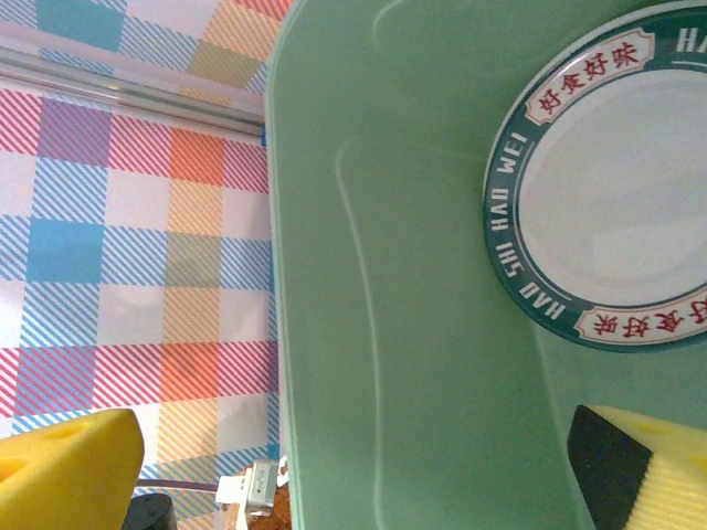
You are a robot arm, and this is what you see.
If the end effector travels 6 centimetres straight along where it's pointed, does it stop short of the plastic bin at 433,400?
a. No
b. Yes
b
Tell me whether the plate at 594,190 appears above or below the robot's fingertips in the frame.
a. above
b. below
a
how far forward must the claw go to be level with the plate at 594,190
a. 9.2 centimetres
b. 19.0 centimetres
b
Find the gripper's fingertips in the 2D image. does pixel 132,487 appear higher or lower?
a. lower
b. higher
a
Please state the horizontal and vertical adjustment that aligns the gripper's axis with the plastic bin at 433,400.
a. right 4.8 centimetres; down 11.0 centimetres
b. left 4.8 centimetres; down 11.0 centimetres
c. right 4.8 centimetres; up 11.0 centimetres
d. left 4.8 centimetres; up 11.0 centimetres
a
